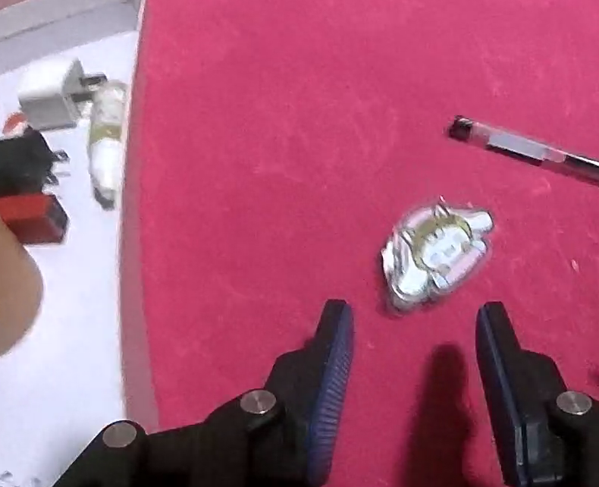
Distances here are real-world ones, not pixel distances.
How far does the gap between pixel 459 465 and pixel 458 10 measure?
0.243 m

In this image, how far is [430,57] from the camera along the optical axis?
0.216m

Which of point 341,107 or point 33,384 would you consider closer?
point 33,384

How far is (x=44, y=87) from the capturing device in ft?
0.627

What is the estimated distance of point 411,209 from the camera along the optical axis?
0.166 meters

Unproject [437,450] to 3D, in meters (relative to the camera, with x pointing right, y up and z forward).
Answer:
(0.036, -0.059, 0.120)

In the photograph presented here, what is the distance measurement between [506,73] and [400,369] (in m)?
0.158

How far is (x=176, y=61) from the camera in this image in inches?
9.16

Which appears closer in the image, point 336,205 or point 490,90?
point 336,205

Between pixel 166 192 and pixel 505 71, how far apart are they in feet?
0.559

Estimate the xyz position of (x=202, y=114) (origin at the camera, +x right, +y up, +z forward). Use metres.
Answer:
(-0.046, 0.057, 0.205)

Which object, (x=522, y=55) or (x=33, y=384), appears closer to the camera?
(x=33, y=384)

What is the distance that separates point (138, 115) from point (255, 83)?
60mm

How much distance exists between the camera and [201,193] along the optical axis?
0.180 metres

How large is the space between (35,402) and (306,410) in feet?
0.368

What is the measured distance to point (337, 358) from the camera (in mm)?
99

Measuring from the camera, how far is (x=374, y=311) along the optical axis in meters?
0.146

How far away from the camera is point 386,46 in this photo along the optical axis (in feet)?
0.734

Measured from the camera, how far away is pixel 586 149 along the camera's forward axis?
173 millimetres

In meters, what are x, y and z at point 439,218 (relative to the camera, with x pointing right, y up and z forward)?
(0.044, 0.008, 0.142)

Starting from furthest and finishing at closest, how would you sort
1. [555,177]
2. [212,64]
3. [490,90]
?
[212,64] > [490,90] > [555,177]

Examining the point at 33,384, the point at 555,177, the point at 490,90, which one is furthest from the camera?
the point at 490,90

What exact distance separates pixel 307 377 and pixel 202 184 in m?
0.111
